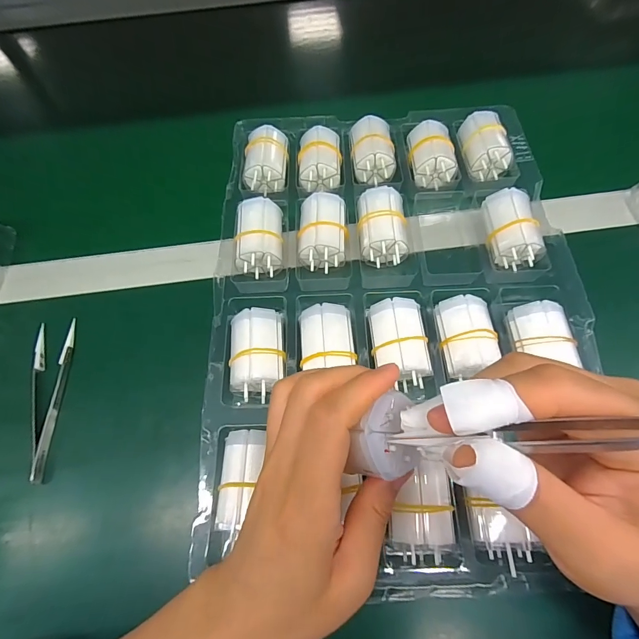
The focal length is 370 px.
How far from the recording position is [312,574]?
14.8 cm

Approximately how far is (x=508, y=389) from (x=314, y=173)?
27.4 cm

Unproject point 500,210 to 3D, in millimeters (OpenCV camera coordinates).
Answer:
(150, -90, 309)

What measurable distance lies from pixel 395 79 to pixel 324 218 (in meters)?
1.41

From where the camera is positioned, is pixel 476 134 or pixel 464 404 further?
pixel 476 134

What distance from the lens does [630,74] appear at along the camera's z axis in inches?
51.84

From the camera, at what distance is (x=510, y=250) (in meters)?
0.30

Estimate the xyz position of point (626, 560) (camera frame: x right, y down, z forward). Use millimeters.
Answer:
(99, 78, 120)

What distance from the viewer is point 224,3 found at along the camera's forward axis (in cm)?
117.4

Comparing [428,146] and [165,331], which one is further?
[165,331]

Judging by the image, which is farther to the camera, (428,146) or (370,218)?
(428,146)

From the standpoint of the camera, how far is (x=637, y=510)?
0.416 ft

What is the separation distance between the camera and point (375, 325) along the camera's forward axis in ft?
0.91

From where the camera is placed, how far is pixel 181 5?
1124mm

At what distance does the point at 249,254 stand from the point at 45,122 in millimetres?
1218

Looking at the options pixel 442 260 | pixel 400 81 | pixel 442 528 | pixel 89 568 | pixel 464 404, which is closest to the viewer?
pixel 464 404

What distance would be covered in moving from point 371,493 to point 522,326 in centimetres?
17.4

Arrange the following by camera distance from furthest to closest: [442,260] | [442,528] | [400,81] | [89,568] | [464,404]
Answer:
[400,81]
[89,568]
[442,260]
[442,528]
[464,404]

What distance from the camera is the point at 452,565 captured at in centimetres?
22.3

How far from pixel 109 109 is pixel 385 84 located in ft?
3.21

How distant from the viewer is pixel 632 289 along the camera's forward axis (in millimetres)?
334

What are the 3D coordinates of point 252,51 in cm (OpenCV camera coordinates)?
(-23.4, -93.0, 129.9)

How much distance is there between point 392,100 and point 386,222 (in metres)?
1.41
